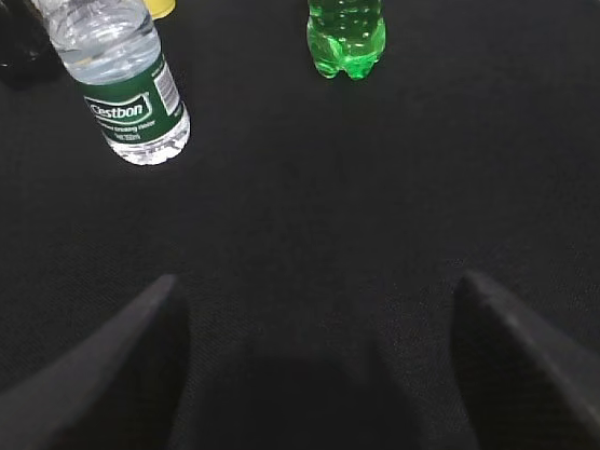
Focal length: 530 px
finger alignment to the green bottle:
Right: 23 mm, then up: 36 mm.
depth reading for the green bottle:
376 mm.
